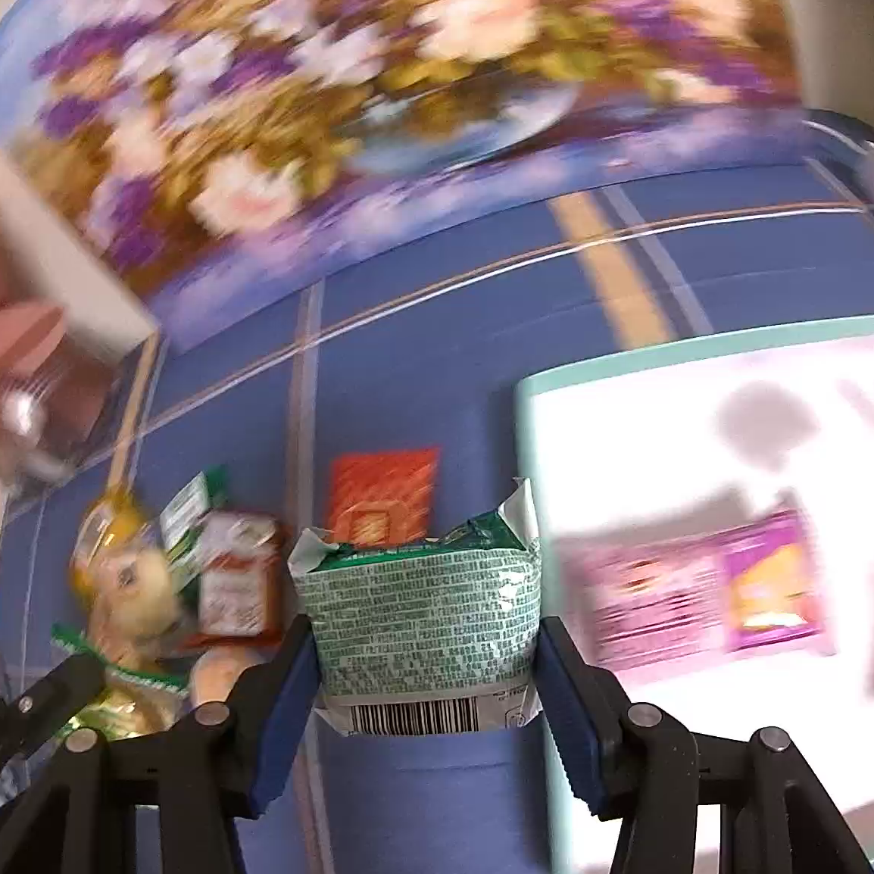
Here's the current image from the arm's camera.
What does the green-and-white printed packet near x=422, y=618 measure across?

6 cm.

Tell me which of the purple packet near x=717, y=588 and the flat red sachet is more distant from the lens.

The flat red sachet.

